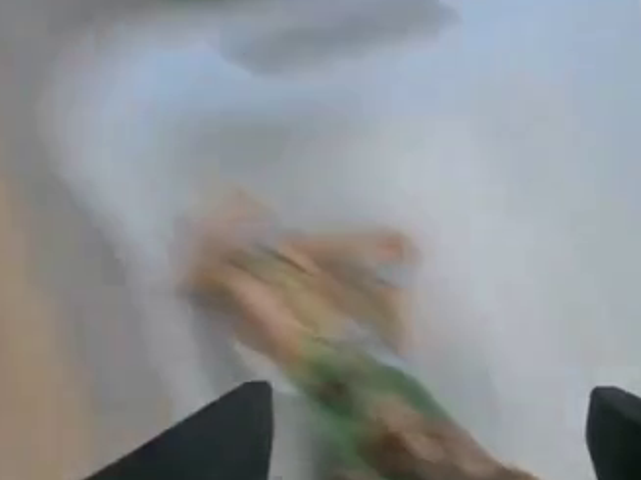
Where's the white tray near column 483, row 134 relative to you, gripper frame, all three ways?
Relative to the jaws and in their own frame, the white tray near column 483, row 134 is 2.8 centimeters to the right, 3.5 centimeters up and 13.6 centimeters forward.
